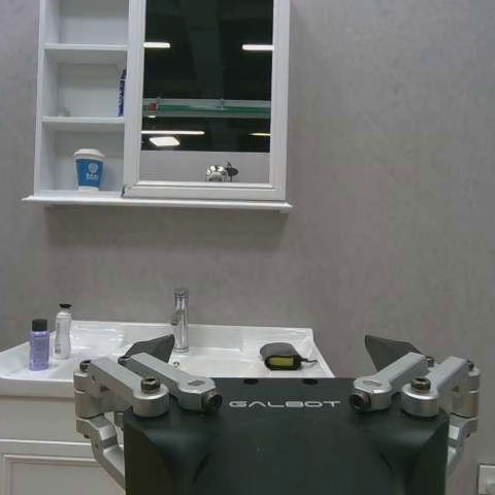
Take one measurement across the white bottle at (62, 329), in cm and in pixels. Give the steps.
Physical size ≈ 15.1 cm
Opposite edges: (62, 359), (63, 303)
Size in the image = sqrt((63 - 62)^2 + (359 - 303)^2) = 56 px
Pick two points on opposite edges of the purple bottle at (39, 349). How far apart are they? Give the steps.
Physical size ≈ 12.6 cm
Opposite edges: (39, 319), (39, 369)
Size in the image = 369 - 319 = 50 px
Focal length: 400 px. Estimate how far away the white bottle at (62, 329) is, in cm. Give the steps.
Distance from the camera = focal length * physical size / size in the image = 400 * 15.1 / 56 = 107.9 cm
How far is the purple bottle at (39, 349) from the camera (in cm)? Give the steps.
Distance from the camera = focal length * physical size / size in the image = 400 * 12.6 / 50 = 100.8 cm
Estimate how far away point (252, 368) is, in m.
1.15
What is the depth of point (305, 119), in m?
1.29
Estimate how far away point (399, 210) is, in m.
1.29
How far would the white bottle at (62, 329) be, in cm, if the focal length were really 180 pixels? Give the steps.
Distance from the camera = focal length * physical size / size in the image = 180 * 15.1 / 56 = 48.5 cm
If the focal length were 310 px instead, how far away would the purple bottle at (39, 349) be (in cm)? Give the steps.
Distance from the camera = focal length * physical size / size in the image = 310 * 12.6 / 50 = 78.1 cm
